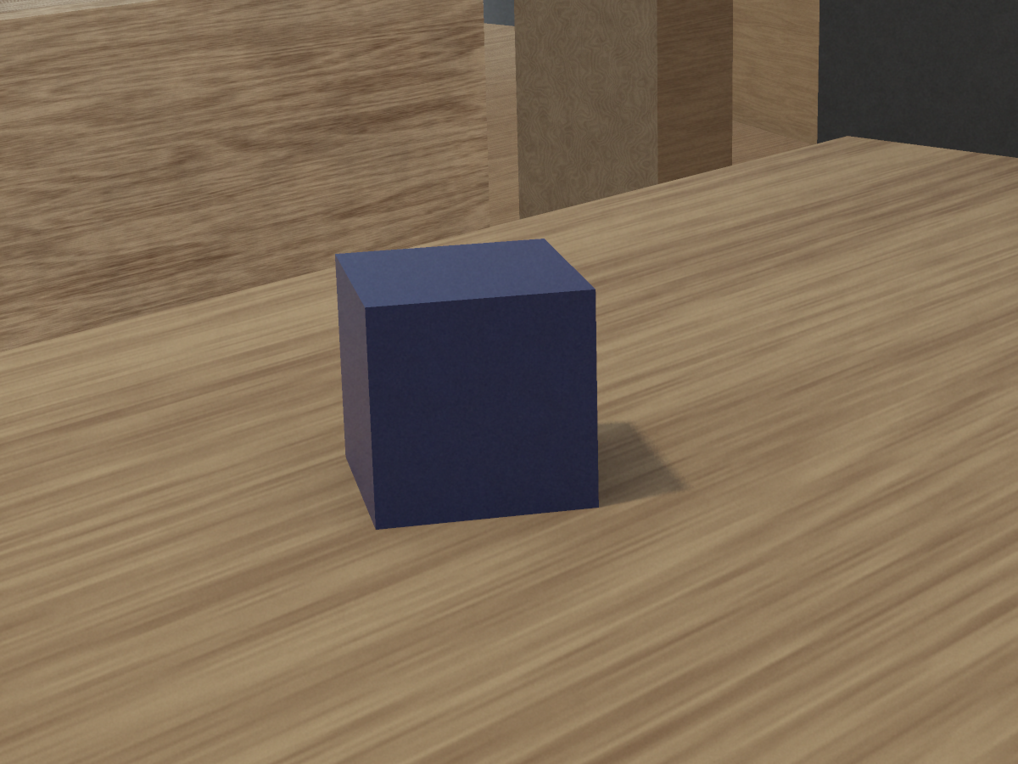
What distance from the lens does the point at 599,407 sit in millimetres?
401

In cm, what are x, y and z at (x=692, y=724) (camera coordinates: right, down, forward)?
(2.4, 4.5, 27.1)

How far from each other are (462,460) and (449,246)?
0.153ft

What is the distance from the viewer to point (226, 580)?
1.057 feet

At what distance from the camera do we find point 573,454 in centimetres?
34.5

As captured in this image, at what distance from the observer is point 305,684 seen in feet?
0.937

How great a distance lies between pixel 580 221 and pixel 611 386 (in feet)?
0.492

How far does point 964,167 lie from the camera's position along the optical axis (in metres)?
0.613

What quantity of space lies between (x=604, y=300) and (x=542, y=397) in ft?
0.458

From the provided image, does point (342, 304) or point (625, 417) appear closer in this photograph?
point (342, 304)

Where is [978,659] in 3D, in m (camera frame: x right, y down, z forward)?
(0.066, 0.039, 0.288)

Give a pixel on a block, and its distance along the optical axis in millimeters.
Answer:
[468, 382], 337 millimeters

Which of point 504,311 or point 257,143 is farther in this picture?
point 257,143

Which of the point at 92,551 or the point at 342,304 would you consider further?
the point at 342,304

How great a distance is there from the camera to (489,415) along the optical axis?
0.340 meters

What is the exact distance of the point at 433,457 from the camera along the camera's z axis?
0.340m

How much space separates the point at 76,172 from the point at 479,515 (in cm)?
106.3

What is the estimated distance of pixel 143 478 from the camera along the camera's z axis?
369mm
